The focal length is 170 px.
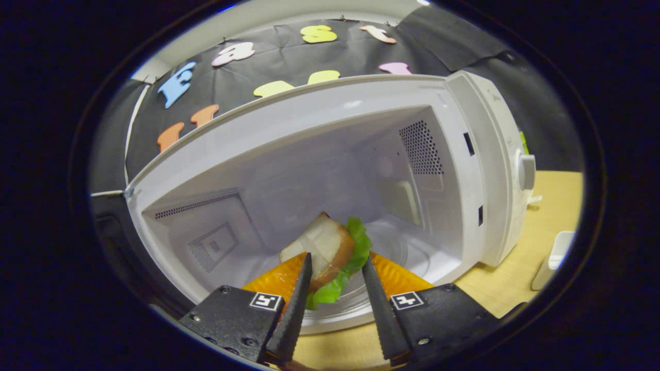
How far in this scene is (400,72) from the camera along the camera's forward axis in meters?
0.517

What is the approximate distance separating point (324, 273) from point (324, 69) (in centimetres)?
73.9

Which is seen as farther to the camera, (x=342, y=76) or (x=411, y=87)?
(x=342, y=76)

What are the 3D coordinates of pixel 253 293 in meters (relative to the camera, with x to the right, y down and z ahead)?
(-0.041, 0.064, 0.064)

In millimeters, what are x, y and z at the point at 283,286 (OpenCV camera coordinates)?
(-30, 71, 85)

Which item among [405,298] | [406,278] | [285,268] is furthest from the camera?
[285,268]

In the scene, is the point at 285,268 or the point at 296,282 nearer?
the point at 296,282

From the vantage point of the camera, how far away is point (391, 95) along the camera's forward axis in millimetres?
93

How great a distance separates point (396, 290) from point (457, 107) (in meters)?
0.169

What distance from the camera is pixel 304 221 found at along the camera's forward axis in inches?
13.65

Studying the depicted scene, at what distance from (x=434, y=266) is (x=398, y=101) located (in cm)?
18.9

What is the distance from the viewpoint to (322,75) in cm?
50.5

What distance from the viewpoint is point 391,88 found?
0.092m

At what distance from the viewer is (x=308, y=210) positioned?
0.345m

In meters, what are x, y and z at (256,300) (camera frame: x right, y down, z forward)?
(-0.037, 0.064, 0.058)

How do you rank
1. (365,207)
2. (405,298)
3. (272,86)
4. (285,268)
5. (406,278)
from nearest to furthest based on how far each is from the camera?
(405,298) → (406,278) → (285,268) → (365,207) → (272,86)

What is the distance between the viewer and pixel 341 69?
0.512 meters

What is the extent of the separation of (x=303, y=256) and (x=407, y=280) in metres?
0.088

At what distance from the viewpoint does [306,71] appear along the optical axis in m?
0.497

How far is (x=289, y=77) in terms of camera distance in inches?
19.15

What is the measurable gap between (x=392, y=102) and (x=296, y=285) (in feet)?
0.502

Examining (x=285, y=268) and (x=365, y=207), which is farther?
(x=365, y=207)

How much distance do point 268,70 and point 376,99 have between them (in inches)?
26.43
